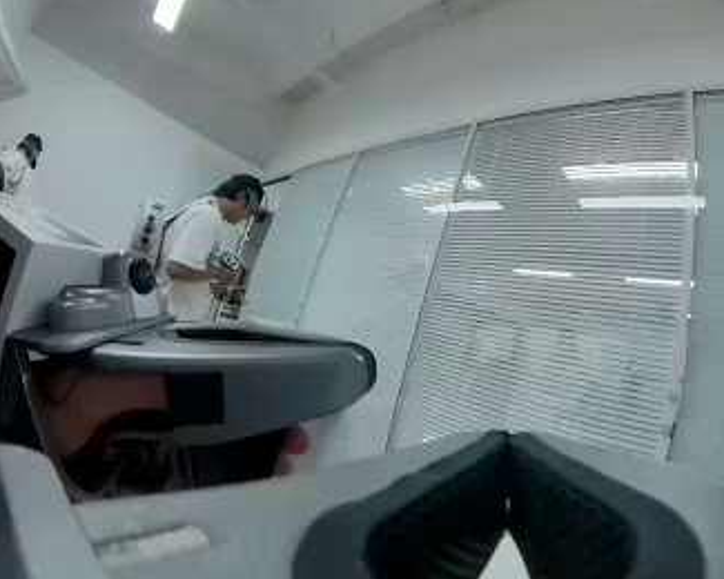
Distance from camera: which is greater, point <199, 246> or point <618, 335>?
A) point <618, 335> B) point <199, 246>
B
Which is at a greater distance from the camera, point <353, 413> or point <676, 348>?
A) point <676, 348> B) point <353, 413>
B
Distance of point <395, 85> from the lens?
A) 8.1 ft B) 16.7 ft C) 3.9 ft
A
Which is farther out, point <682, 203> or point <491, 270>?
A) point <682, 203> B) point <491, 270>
B
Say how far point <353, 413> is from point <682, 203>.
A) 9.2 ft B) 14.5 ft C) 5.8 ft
C
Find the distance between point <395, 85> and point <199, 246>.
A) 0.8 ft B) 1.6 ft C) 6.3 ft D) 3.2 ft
C
